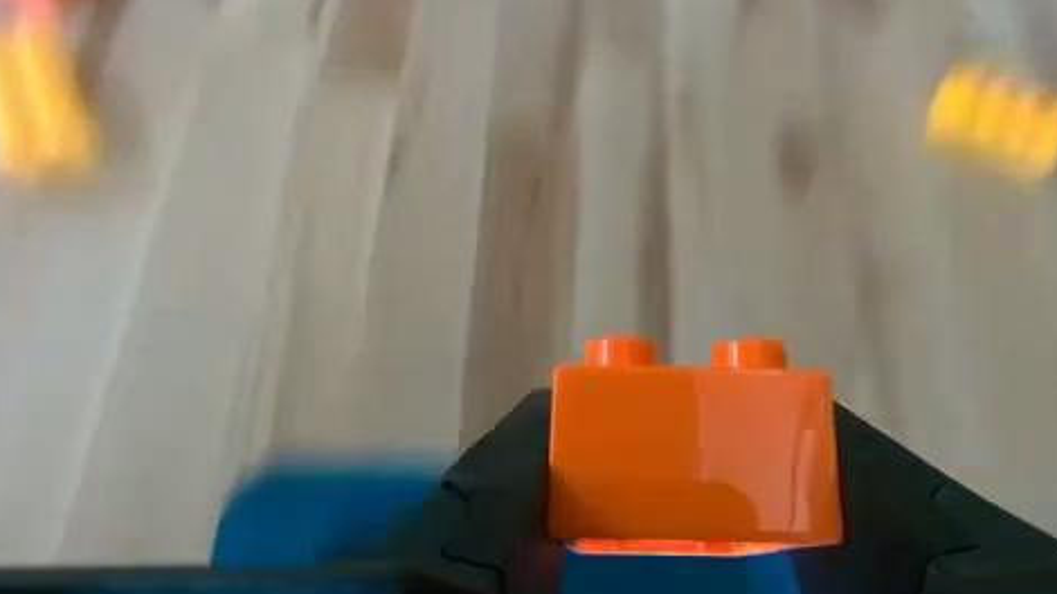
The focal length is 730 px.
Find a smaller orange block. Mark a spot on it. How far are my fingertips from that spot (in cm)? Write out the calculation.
Where the fingertips would meet: pixel (674, 429), depth ≈ 11.0 cm
Smaller orange block: pixel (696, 448), depth ≈ 8.1 cm
Ahead = object depth - fingertip depth = 8.1 - 11.0 = -2.9 cm
Right of the fingertips ≈ 0.0 cm
Down from the fingertips ≈ -0.3 cm
Straight-line distance = √(ahead² + right² + down²) = √((-2.9)² + 0.0² + (-0.3)²) = 2.9 cm
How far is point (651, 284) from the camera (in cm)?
32.5
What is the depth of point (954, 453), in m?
0.313
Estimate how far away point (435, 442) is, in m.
0.285
